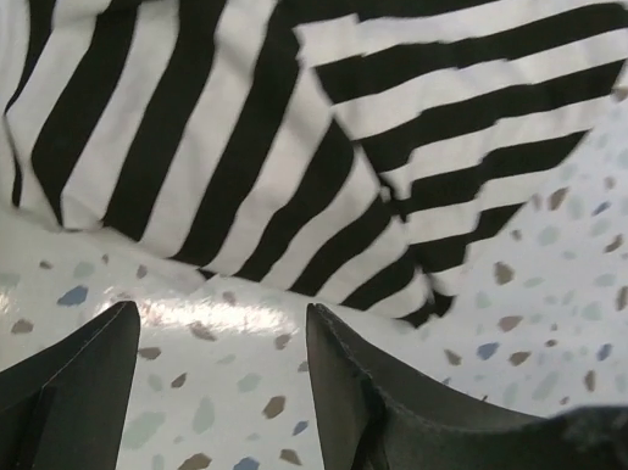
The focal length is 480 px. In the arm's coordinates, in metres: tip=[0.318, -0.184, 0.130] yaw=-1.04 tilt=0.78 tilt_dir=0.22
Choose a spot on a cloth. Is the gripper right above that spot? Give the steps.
Cloth: pixel (303, 115)
Going straight down, the gripper lands at: (175, 266)
Offset right in the picture ~ 0.053 m
Offset up in the picture ~ 0.071 m
Picture right, in the arm's axes = (cos(yaw), sin(yaw)) = (cos(-1.04), sin(-1.04)) = (0.506, -0.862)
Picture up, in the arm's axes = (-sin(yaw), cos(yaw)) = (0.862, 0.506)
Move = offset right * picture right + offset up * picture up = 0.053 * (0.506, -0.862) + 0.071 * (0.862, 0.506) = (0.088, -0.010) m
New position = tip + move = (0.318, -0.184) + (0.088, -0.010) = (0.406, -0.194) m
Distance to move = sqrt(0.088**2 + (-0.010)**2) = 0.089 m
Lined up (within 0.02 m)? 0.089 >= 0.02, so no
